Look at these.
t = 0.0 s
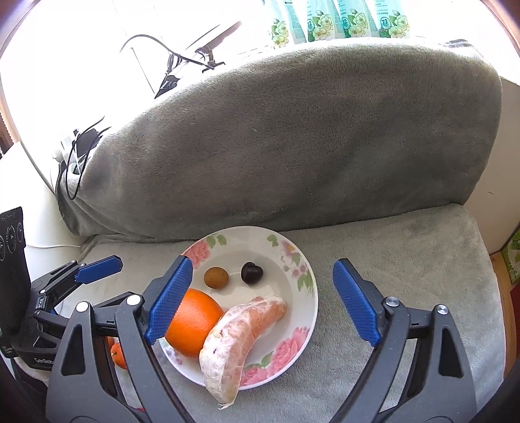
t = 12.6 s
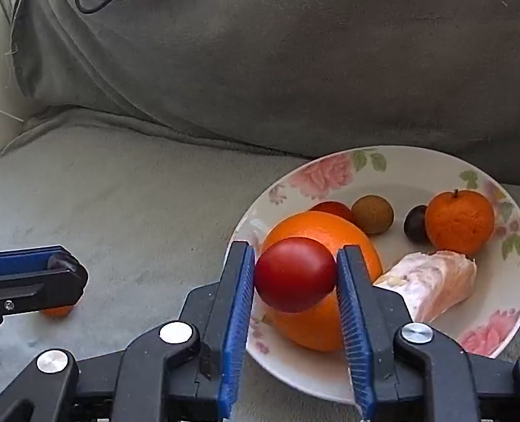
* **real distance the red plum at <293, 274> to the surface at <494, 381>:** 6.5 cm.
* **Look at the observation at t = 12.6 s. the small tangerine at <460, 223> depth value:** 19.7 cm.
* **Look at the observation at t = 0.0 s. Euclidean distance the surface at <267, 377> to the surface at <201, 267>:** 15.0 cm.
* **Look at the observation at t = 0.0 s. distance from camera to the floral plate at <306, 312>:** 14.6 cm.
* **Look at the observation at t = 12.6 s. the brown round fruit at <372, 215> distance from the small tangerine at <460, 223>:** 6.2 cm.
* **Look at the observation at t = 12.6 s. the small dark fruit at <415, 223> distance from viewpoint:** 23.9 cm.
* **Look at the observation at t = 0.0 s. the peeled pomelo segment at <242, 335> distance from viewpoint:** 12.3 cm.
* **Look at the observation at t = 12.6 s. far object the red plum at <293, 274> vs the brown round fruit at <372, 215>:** The brown round fruit.
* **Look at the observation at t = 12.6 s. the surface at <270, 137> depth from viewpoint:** 33.7 cm.
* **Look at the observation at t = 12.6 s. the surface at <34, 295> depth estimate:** 16.3 cm.
